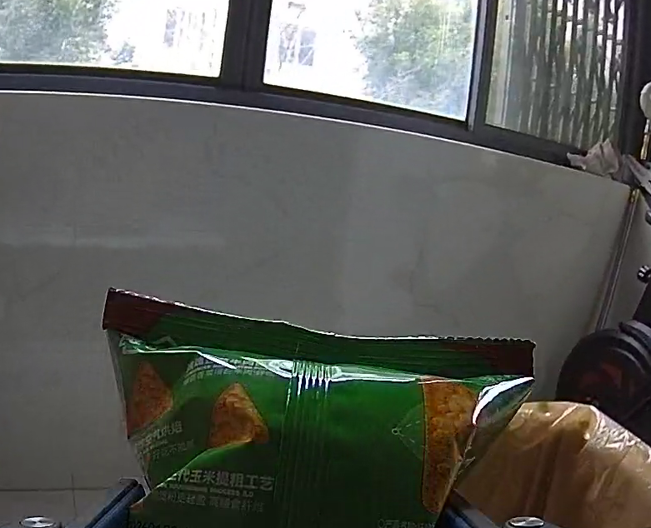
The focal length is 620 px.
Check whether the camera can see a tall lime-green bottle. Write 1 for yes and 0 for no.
0
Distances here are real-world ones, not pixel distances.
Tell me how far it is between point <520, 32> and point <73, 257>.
1.58 m
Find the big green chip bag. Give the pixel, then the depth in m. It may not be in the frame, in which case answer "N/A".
<309, 440>, 0.12 m
